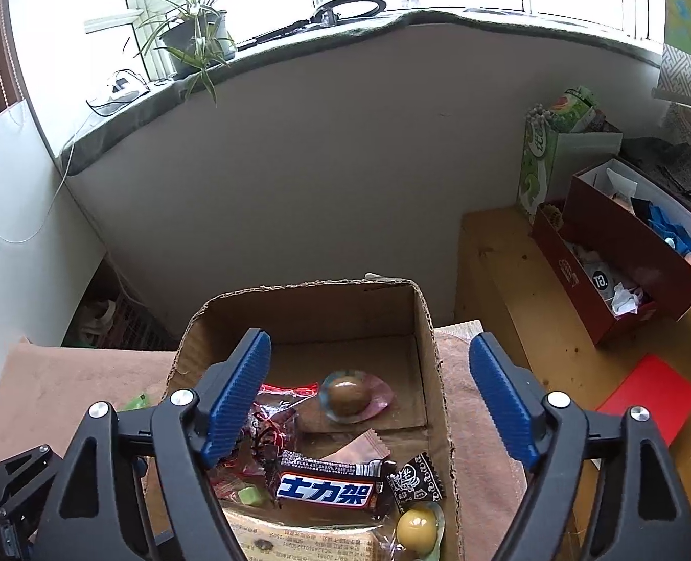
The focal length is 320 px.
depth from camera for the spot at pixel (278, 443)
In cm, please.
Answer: 17.1 cm
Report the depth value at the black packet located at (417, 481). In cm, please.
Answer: 14.0 cm
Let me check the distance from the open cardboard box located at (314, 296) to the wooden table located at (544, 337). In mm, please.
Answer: 435 mm
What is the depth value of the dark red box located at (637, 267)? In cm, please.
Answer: 35.3 cm
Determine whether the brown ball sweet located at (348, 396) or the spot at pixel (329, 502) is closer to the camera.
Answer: The spot at pixel (329, 502)
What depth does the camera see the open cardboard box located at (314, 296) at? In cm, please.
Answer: 21.8 cm
